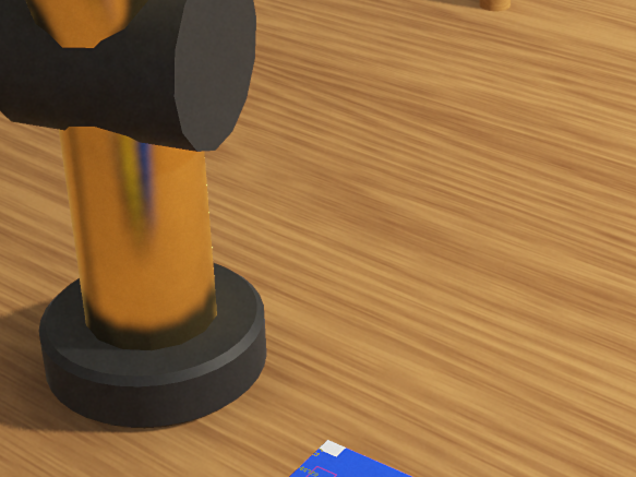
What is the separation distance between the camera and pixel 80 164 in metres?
0.674

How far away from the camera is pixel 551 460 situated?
69.2cm

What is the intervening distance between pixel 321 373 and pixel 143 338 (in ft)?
0.346

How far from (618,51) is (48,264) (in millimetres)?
528

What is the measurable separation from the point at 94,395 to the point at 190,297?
0.237 feet

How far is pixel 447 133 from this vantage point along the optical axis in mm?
1007

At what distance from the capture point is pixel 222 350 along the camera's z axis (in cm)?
72.1

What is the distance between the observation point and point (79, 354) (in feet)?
2.369

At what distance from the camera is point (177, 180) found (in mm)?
680

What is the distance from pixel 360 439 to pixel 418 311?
0.123m

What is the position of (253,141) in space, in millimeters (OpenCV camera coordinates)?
(-48, -72, 1004)

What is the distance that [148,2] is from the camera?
0.615m

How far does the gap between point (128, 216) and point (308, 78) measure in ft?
1.452

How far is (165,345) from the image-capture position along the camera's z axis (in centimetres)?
72.4

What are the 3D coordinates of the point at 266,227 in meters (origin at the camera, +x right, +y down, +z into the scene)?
(-0.034, -0.007, 0.897)

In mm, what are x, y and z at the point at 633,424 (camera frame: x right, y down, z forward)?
(168, 99, 715)

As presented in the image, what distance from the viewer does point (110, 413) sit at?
0.716m

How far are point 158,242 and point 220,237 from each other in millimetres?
198
